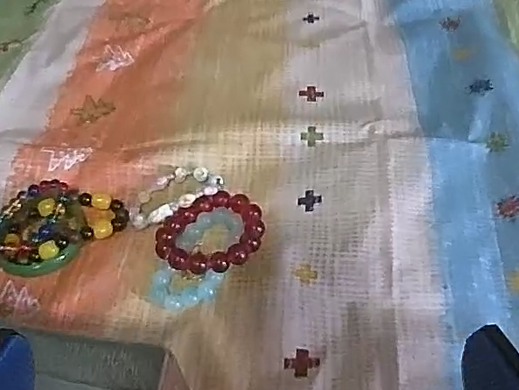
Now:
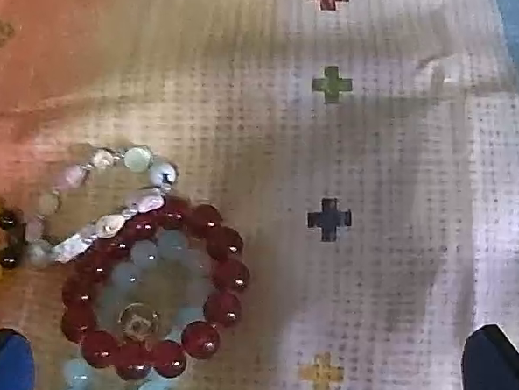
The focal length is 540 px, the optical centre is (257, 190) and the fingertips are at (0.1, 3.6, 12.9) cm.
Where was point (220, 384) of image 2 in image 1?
[247, 280]
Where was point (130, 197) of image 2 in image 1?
[196, 190]
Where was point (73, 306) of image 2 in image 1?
[161, 242]
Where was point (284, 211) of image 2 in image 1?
[284, 197]
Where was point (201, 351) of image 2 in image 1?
[237, 260]
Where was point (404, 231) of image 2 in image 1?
[351, 204]
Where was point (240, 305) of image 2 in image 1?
[259, 240]
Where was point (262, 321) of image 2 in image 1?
[271, 250]
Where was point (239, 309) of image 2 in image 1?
[259, 241]
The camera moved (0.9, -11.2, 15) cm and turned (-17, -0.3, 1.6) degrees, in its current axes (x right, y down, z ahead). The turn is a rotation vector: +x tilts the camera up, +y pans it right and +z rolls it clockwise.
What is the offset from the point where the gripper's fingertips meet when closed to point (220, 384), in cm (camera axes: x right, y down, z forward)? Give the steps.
Same point in image 1: (247, 280)
Lens distortion: small
With the camera's turn undone = (247, 280) rotated by (17, 0.3, -1.6) degrees = (250, 119)
Parallax in y = 119 - 384 = -265 px
Pixels from centre = 119 - 190 = -71 px
Depth = (focal length × move down - pixels from centre × move ahead) / parallax = (540 × (-11.2) - (-71) × 15) / (-265) = (-6048 - (-1065)) / (-265) = -4983 / (-265) = 18.8 cm
Right of the camera ≈ -1.3 cm
Down from the camera ≈ 7.1 cm
Offset = (right, down, depth) - fingertips = (-1.3, 7.1, 18.8) - (0.1, 3.6, 12.9) = (-1.4, 3.5, 5.9) cm
Is that point where the fingertips would close? no
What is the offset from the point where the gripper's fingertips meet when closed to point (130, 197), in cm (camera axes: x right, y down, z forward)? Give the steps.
Same point in image 1: (196, 190)
Lens distortion: small
With the camera's turn undone = (196, 190) rotated by (17, 0.3, -1.6) degrees = (194, 27)
Parallax in y = 27 - 197 = -170 px
Pixels from centre = 27 - 190 = -163 px
Depth = (focal length × move down - pixels from centre × move ahead) / parallax = (540 × (-11.2) - (-163) × 15) / (-170) = (-6048 - (-2445)) / (-170) = -3603 / (-170) = 21.2 cm
Right of the camera = (x - centre x) × depth / focal length = (130 - 257) × 21.2 / 540 = -5.0 cm
Down from the camera = (y - centre y) × depth / focal length = (197 - 190) × 21.2 / 540 = 0.3 cm
Offset = (right, down, depth) - fingertips = (-5.0, 0.3, 21.2) - (0.1, 3.6, 12.9) = (-5.1, -3.3, 8.3) cm
Is that point where the fingertips would close? no
